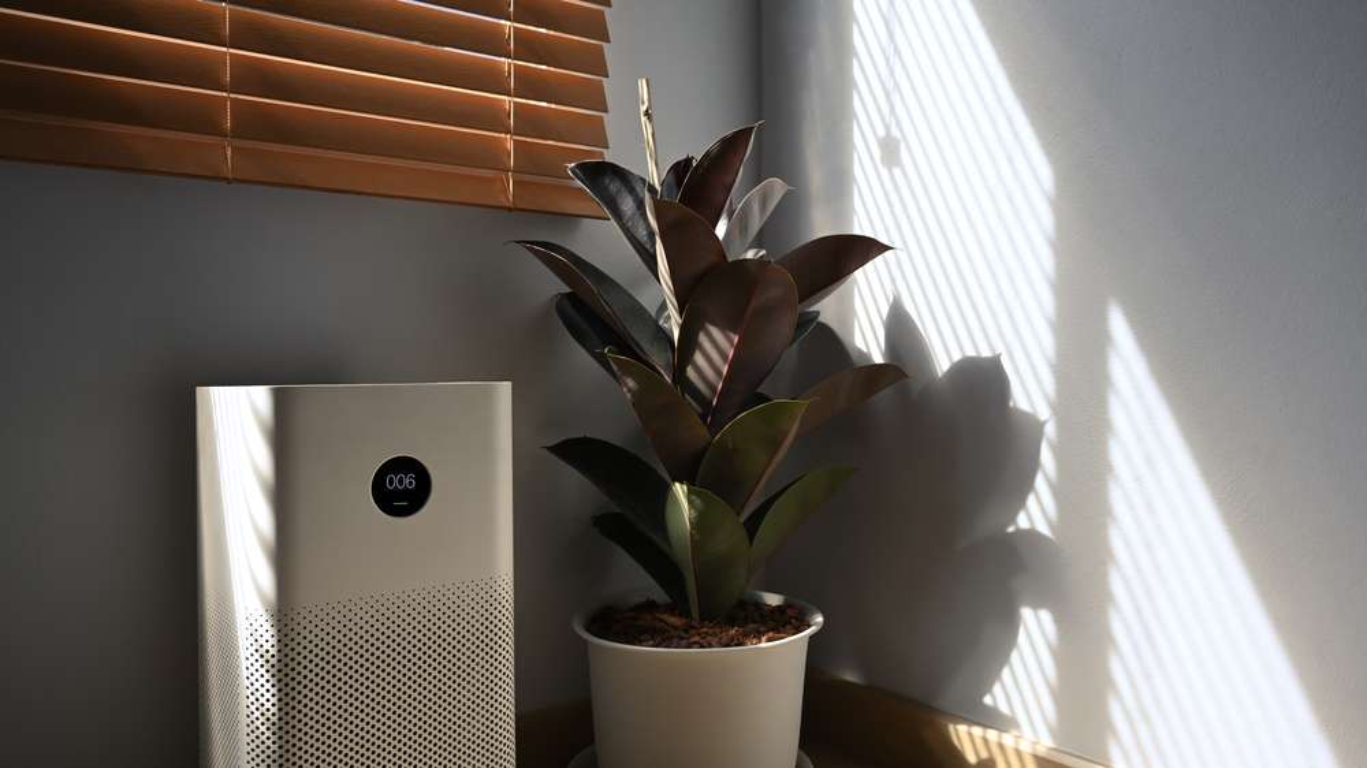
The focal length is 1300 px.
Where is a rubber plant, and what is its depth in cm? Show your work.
Position in the image: (706, 371)
Endpoints: (697, 157), (714, 616)
Apparent size = √((714 - 697)² + (616 - 157)²) = 459 px
Actual size ≈ 36.6 cm
Depth = focal length · actual size / apparent size = 1300 · 36.6 / 459 = 103.7 cm
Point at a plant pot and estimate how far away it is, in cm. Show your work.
Position in the image: (700, 698)
Endpoints: (593, 707), (801, 693)
Apparent size = √((801 - 593)² + (707 - 693)²) = 208 px
Actual size ≈ 16.2 cm
Depth = focal length · actual size / apparent size = 1300 · 16.2 / 208 = 101.2 cm
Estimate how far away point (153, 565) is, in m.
0.976
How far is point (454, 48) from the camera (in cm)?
109.1
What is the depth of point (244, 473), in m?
0.845
